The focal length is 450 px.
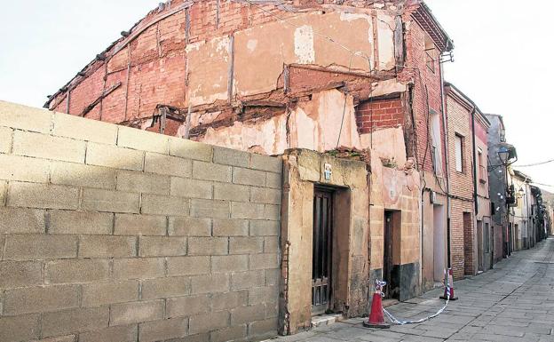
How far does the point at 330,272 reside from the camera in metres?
7.54

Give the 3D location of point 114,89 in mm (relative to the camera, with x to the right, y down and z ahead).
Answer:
(-5640, -2828, 15617)

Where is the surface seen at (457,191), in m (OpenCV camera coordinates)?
(5.66, 0.64, 14.14)

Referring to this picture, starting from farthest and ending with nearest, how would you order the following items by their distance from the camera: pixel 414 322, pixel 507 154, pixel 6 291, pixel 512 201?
pixel 512 201 > pixel 507 154 > pixel 414 322 > pixel 6 291

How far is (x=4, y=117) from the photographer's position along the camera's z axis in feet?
11.7

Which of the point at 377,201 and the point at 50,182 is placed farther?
the point at 377,201

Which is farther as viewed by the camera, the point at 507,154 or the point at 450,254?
the point at 507,154

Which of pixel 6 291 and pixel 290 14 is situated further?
pixel 290 14

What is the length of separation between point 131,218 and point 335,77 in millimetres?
7682

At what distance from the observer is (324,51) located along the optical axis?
1124 cm

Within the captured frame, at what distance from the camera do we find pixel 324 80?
11148 mm

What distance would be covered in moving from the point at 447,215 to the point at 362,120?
4585 millimetres

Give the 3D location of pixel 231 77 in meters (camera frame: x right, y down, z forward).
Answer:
(-1.31, -2.66, 12.89)

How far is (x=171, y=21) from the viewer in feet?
47.8

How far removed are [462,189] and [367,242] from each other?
7.83 m

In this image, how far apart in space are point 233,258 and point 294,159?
172 cm

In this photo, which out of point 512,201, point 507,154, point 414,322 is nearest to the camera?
point 414,322

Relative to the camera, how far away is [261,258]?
19.6 feet

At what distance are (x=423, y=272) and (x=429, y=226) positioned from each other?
3.86 ft

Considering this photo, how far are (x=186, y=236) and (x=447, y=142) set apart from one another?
10.4 metres

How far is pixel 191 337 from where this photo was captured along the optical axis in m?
4.93

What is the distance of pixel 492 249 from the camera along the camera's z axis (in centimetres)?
1892

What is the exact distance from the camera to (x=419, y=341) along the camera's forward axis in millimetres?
6145
